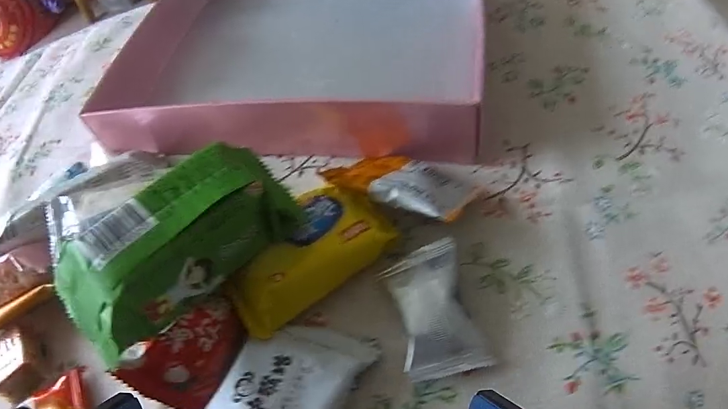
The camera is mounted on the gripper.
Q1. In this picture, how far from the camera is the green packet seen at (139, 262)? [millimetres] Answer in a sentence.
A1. Along the camera's viewing axis, the green packet seen at (139, 262) is 183 mm out.

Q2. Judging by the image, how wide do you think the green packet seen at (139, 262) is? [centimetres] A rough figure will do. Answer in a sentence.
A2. Side to side, the width of the green packet seen at (139, 262) is about 5 cm.

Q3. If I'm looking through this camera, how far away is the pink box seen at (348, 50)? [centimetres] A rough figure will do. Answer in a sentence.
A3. The pink box seen at (348, 50) lies at roughly 33 cm from the camera.

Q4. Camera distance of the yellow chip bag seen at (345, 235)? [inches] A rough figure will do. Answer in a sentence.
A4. Relative to the camera, the yellow chip bag seen at (345, 235) sits at a depth of 9 in.

